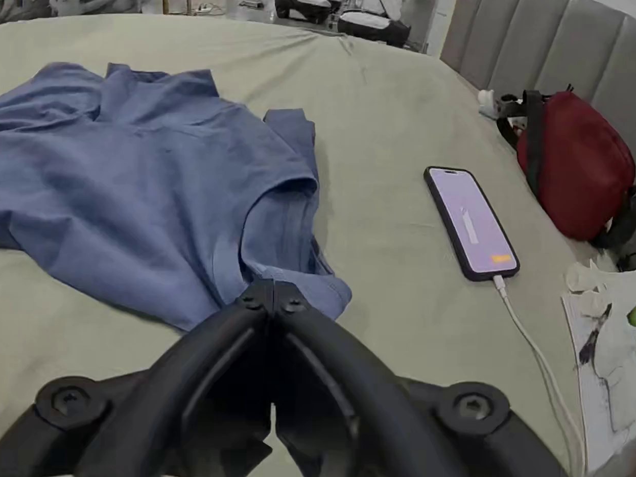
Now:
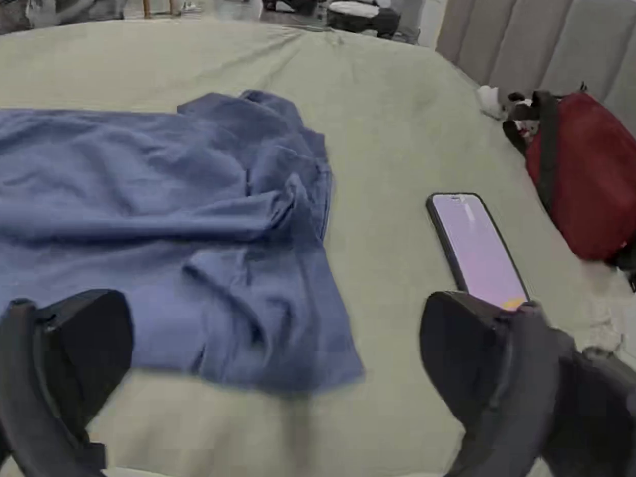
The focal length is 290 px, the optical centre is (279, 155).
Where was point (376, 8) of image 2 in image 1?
[386, 20]
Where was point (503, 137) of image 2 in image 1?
[497, 132]
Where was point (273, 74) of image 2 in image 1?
[290, 67]
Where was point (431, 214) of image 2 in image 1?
[428, 182]
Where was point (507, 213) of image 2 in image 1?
[496, 191]
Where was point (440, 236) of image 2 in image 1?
[434, 200]
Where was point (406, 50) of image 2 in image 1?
[411, 56]
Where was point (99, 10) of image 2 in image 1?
[121, 4]
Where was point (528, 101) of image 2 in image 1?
[519, 101]
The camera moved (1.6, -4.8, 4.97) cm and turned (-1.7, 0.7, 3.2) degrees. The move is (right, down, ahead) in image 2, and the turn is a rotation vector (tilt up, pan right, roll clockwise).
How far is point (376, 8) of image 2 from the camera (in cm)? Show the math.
Match in image 1: (386, 20)
Lens distortion: too large to triangulate
Depth ≈ 246.1 cm
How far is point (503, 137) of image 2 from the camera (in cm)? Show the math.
Match in image 1: (497, 132)
Lens distortion: too large to triangulate
Depth ≈ 43.8 cm
